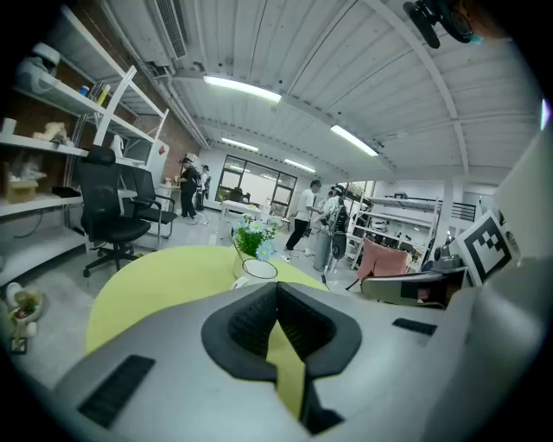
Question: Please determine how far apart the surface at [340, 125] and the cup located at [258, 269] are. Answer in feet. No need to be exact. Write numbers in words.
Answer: nine feet

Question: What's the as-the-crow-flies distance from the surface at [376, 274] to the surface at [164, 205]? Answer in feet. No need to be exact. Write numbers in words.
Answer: fourteen feet

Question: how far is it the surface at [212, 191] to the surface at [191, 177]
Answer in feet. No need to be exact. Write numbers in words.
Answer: seven feet

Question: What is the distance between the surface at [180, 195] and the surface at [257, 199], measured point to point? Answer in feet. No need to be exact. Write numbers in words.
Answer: nine feet

